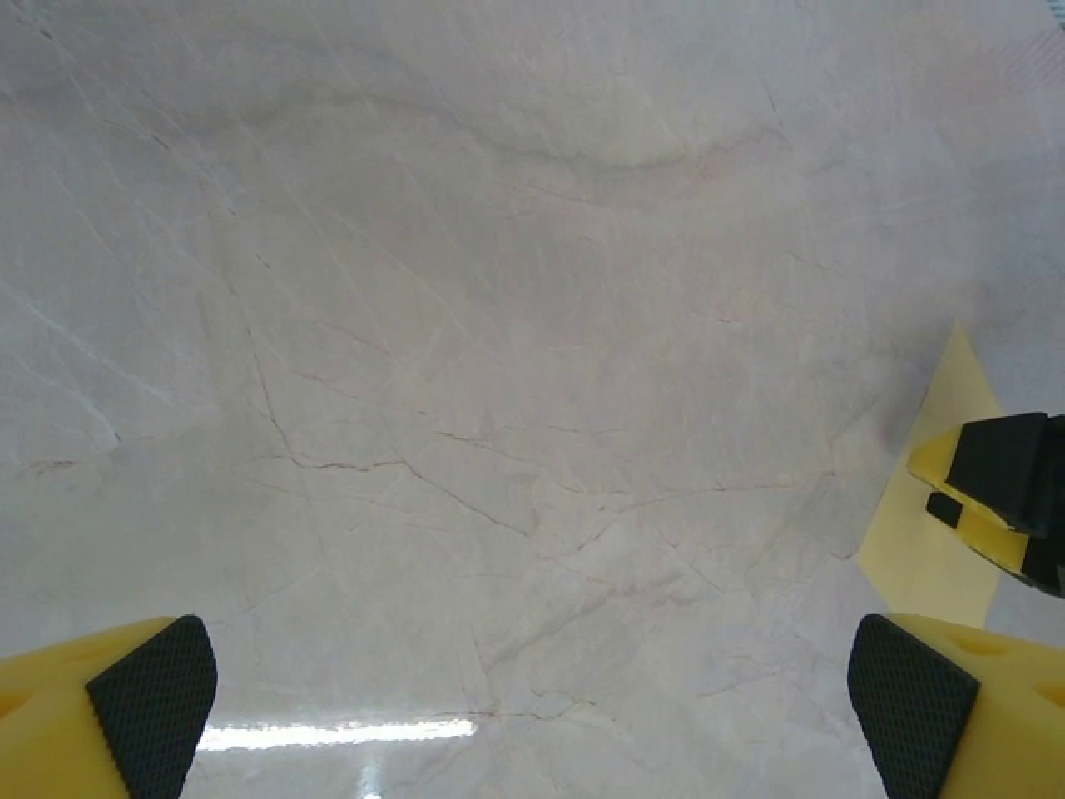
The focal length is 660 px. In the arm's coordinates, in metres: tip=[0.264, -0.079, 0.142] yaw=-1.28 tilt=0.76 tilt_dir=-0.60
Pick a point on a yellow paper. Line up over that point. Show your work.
Yellow paper: at (922, 570)
Spot straight below the gripper: (275, 518)
Offset right in the picture ≈ 0.418 m
Offset up in the picture ≈ -0.084 m
Picture right, in the arm's axes = (cos(yaw), sin(yaw)) = (cos(-1.28), sin(-1.28)) = (0.287, -0.958)
Picture up, in the arm's axes = (-sin(yaw), cos(yaw)) = (0.958, 0.287)
Move = offset right · picture right + offset up · picture up = 0.418 · (0.287, -0.958) + (-0.084) · (0.958, 0.287) = (0.039, -0.425) m
Target = tip + move = (0.264, -0.079) + (0.039, -0.425) = (0.303, -0.504) m
Length of the move = √(0.039² + (-0.425)²) = 0.427 m
Lined up before the move (within 0.02 m)? 0.427 ≥ 0.02, so no
